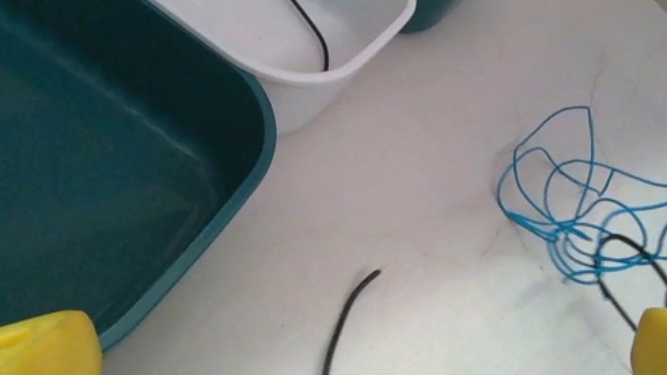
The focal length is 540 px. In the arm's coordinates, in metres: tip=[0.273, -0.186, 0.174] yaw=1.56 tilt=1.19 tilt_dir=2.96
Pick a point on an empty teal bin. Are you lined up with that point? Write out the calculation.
Empty teal bin: at (56, 140)
Spot straight below the gripper: below the image
Offset right in the image ≈ -0.098 m
Offset up in the image ≈ 0.133 m
Image right, in the arm's axes = (cos(yaw), sin(yaw)) = (cos(1.56), sin(1.56)) = (0.011, 1.000)
Image up, in the arm's axes = (-sin(yaw), cos(yaw)) = (-1.000, 0.011)
Move = offset right × image right + offset up × image up = -0.098 × (0.011, 1.000) + 0.133 × (-1.000, 0.011) = (-0.134, -0.097) m
New position = tip + move = (0.273, -0.186) + (-0.134, -0.097) = (0.139, -0.283) m
Length of the move = √((-0.134)² + (-0.097)²) = 0.165 m
Lined up (within 0.02 m)? 0.165 ≥ 0.02, so no
